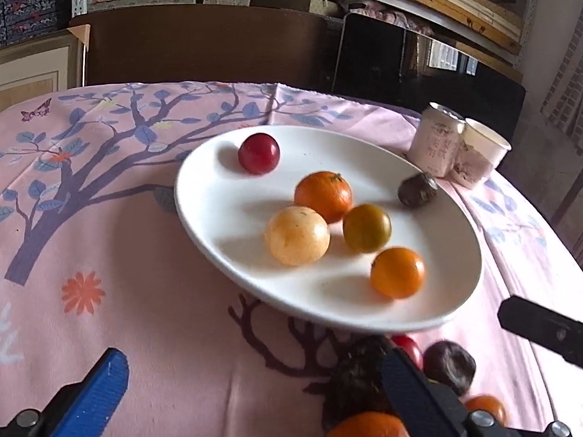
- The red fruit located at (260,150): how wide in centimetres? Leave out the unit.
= 3.8
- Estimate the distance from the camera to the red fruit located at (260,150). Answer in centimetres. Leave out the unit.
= 27.1
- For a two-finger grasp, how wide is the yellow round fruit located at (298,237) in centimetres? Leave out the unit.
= 4.1
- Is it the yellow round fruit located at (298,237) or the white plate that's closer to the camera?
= yellow round fruit
